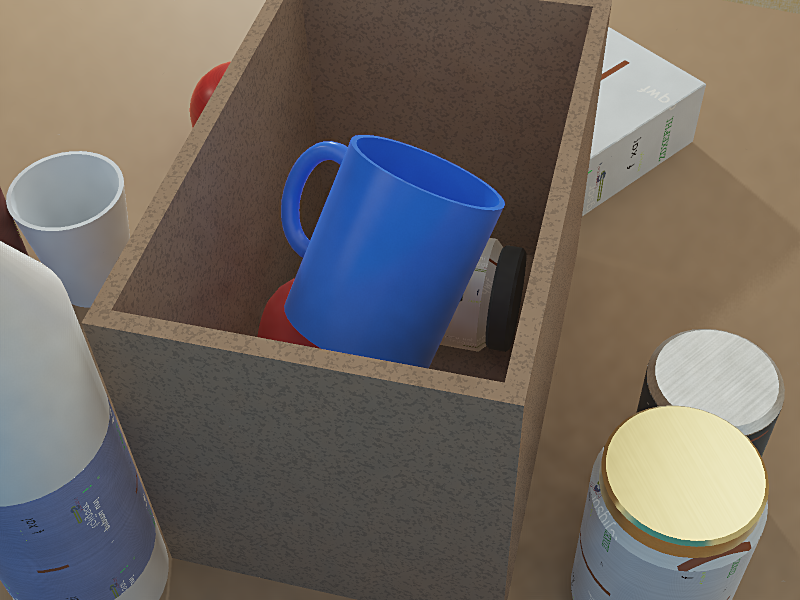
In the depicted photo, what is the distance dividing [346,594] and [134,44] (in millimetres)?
582

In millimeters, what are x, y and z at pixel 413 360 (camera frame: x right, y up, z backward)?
(7, -31, -552)

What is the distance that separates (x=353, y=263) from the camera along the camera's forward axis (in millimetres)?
528

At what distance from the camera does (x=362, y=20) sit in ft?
2.25

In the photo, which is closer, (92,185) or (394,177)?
(394,177)

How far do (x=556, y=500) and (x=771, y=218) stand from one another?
304 millimetres

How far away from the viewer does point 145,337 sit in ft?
1.59

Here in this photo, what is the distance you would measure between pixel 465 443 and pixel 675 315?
0.33 metres

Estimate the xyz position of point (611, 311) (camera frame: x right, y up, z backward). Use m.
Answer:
(0.150, -0.008, -0.771)

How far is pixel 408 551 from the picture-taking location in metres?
0.57

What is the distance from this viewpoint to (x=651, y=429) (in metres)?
0.55

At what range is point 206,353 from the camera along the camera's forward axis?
1.578 ft

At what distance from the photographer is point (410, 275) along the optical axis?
1.723 feet

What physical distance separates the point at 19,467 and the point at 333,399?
0.467ft

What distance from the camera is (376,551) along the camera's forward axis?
58.2 cm

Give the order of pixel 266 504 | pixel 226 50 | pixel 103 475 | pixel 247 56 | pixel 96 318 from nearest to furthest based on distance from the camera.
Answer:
pixel 96 318 < pixel 103 475 < pixel 266 504 < pixel 247 56 < pixel 226 50

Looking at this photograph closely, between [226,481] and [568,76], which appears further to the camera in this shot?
[568,76]
